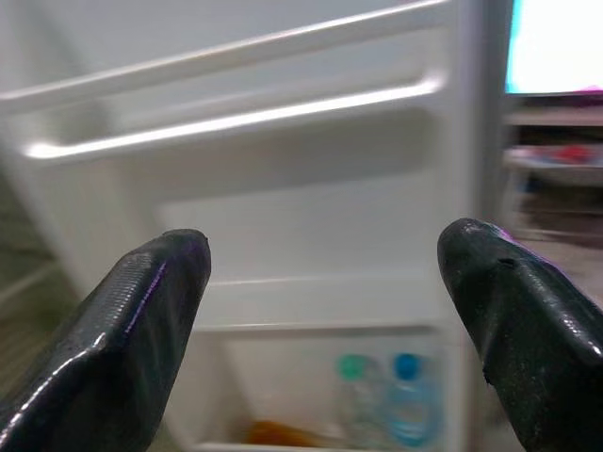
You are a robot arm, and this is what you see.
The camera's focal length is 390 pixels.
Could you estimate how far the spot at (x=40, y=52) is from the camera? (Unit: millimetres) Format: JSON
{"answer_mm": 319}
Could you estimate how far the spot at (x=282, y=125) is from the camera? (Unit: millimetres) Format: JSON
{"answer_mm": 253}
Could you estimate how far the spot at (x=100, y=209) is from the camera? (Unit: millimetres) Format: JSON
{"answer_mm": 365}
